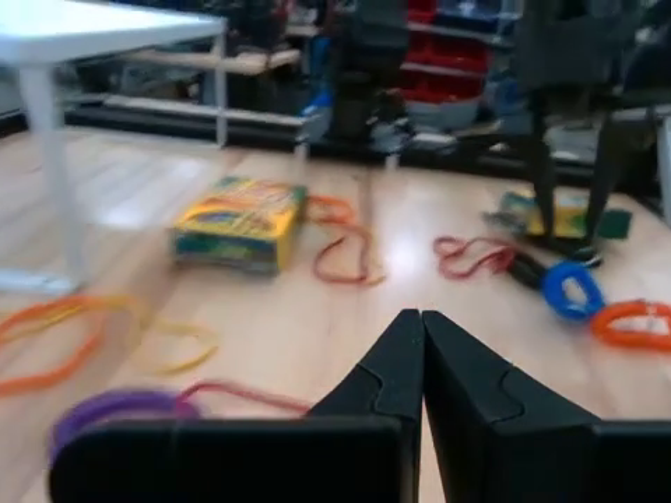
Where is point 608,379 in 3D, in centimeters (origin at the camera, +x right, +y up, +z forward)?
(15.5, -7.3, 24.0)

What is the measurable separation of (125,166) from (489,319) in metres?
0.386

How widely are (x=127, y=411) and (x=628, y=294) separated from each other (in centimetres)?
33.9

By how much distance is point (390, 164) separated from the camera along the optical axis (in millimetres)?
539

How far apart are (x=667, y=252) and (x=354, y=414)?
462 mm

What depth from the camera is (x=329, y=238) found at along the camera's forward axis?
1.210ft

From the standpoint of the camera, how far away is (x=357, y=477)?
35 millimetres

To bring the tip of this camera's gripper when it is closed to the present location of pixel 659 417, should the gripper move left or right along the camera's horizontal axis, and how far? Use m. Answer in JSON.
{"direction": "right", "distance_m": 0.146}

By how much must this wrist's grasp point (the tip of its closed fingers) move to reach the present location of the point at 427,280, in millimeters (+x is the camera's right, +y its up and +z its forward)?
(46, -1, 216)

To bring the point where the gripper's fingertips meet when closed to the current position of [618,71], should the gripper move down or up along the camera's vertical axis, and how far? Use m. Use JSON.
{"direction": "up", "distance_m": 0.125}

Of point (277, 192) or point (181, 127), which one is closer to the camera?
point (277, 192)

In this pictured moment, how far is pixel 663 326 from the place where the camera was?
281mm

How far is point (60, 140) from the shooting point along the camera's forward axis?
246 millimetres

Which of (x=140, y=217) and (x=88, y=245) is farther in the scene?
(x=140, y=217)

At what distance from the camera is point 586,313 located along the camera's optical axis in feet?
0.907

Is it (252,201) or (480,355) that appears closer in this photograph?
(480,355)

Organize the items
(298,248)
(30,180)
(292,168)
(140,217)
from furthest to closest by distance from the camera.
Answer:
(292,168)
(30,180)
(140,217)
(298,248)

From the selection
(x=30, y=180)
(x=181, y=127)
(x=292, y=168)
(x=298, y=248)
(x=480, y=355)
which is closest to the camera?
(x=480, y=355)

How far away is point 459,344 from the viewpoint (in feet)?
0.270

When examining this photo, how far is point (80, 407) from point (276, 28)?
2242 mm

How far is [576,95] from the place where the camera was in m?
0.268

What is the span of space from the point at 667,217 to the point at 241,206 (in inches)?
17.90

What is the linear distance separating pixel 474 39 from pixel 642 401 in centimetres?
381.0

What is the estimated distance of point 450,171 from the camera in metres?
0.552

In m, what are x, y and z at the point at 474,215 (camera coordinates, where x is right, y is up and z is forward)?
(0.138, 0.035, 0.436)

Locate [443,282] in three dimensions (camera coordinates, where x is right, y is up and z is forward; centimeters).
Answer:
(7.9, -2.3, 32.1)

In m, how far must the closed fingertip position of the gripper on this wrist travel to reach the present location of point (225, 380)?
0.145
